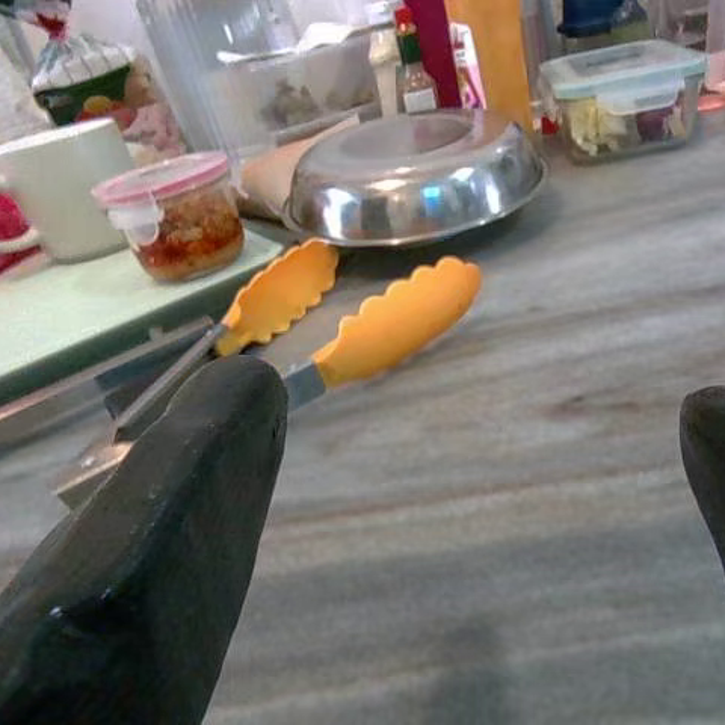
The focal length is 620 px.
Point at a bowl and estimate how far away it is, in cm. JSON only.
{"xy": [425, 177], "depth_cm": 33.2}
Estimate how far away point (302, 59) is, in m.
0.58
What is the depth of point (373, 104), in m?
0.61
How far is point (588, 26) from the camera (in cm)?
57.8
